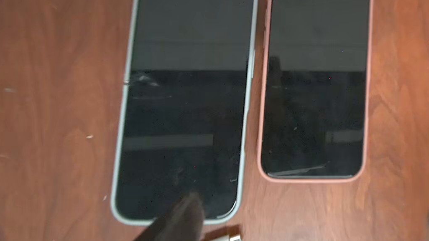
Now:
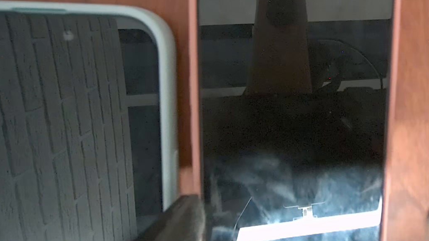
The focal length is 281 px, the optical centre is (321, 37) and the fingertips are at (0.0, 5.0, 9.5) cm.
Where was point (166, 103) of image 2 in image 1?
[254, 24]
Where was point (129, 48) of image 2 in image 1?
out of view
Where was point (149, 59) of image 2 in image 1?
out of view
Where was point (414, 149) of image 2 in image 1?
[383, 70]
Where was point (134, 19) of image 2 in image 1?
out of view
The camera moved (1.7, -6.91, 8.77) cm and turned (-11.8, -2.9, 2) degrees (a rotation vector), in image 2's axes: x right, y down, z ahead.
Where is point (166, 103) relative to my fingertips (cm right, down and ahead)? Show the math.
Match in image 1: (254, 24)
Lens distortion: small
Without the rotation = (254, 24) rotated by (11.8, 2.9, -2) degrees = (266, -33)
Parallax in y = -33 − 103 = -136 px
Pixels from centre = -33 − 37 = -70 px
Depth = (focal length × move down − pixels from centre × move ahead) / parallax = (281 × (-6.91) − (-70) × 8.77) / (-136) = (-1941.71 − (-613.9)) / (-136) = -1327.81 / (-136) = 9.8 cm
Right of the camera ≈ -5.4 cm
Down from the camera ≈ 2.1 cm
Offset = (right, down, depth) − fingertips = (-5.4, 2.1, 9.8) − (0.0, 5.0, 9.5) = (-5.4, -2.9, 0.3) cm
Is that point where the fingertips would close? no
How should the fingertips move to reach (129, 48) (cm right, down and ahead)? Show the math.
Match in image 1: out of view, so can't triangulate
Depth by eye ≈ 9.9 cm
Right of the camera = (x − centre x) × depth / focal length = (129 − 321) × 9.9 / 281 = -6.8 cm
Down from the camera = (y − centre y) × depth / focal length = (48 − 37) × 9.9 / 281 = 0.4 cm
Offset = (right, down, depth) − fingertips = (-6.8, 0.4, 9.9) − (0.0, 5.0, 9.5) = (-6.8, -4.6, 0.4) cm
Is that point where the fingertips would close? no
